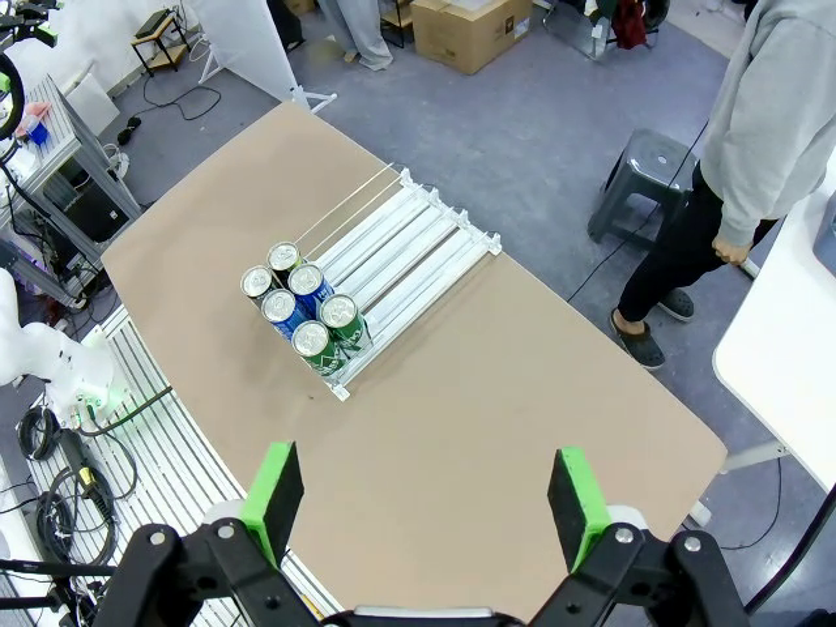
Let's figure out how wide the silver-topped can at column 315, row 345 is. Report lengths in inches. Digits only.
1.8
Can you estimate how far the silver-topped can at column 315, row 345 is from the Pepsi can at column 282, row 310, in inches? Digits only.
3.0
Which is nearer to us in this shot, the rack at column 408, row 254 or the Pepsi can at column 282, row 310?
Pepsi can
